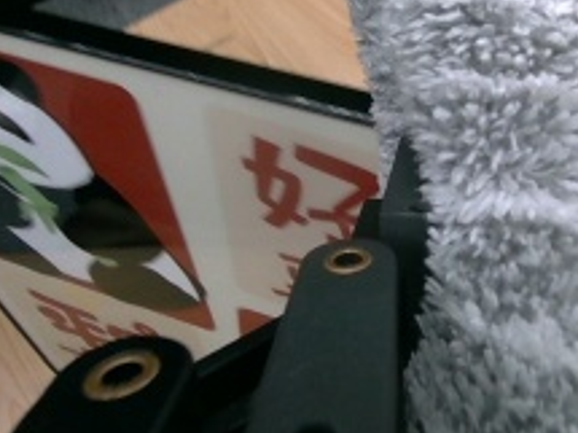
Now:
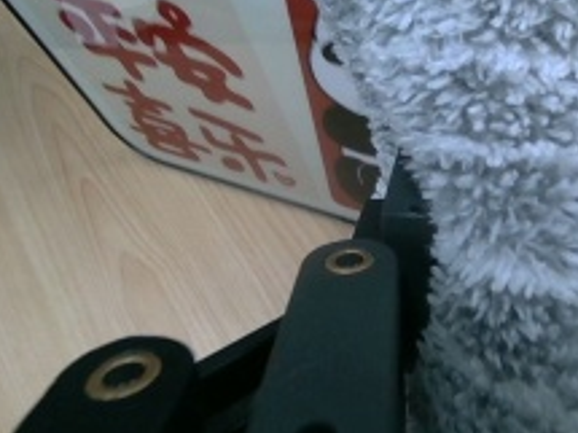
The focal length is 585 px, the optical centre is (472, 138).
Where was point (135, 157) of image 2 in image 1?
hidden
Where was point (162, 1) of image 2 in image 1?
[136, 319]
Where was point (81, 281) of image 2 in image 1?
out of view
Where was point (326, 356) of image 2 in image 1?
on the gripper
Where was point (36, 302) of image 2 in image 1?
out of view
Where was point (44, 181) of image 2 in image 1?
out of view
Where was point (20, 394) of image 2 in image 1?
out of view
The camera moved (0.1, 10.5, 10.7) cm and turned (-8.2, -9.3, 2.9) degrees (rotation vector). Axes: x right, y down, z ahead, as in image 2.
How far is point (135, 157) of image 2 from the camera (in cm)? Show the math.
Same point in image 1: hidden, so can't triangulate
Depth ~ 34.4 cm
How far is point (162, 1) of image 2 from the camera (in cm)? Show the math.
Same point in image 1: (136, 319)
Lens distortion: small
Without the rotation = (136, 319) rotated by (8.2, 9.3, -2.9) degrees = (267, 234)
Parallax in y = 234 - 1 = 233 px
Pixels from centre = 234 - 138 = 96 px
Depth = (focal length * move down - pixels from centre * move ahead) / parallax = (585 * 10.5 - 96 * 10.7) / 233 = (6142.5 - 1027.2) / 233 = 5115.3 / 233 = 22.0 cm
